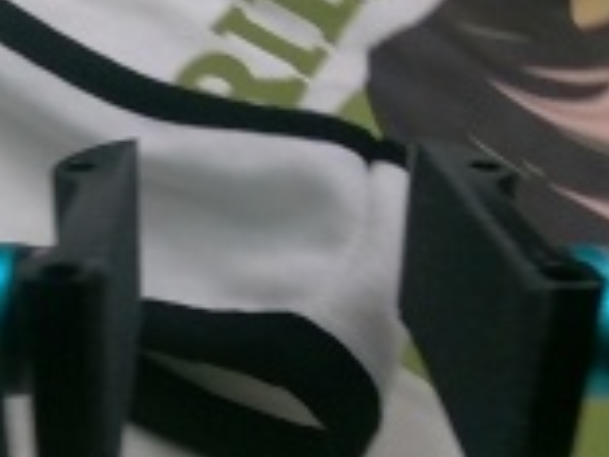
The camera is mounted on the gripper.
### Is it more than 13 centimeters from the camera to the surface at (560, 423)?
No.

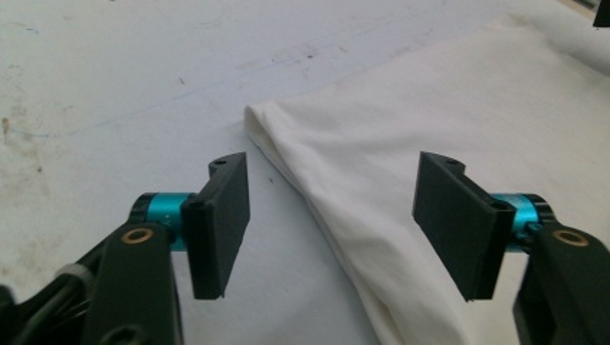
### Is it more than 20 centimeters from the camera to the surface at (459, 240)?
No.

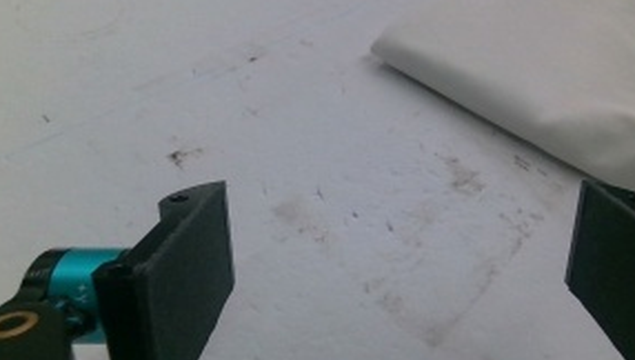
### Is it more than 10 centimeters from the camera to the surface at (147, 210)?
Yes.

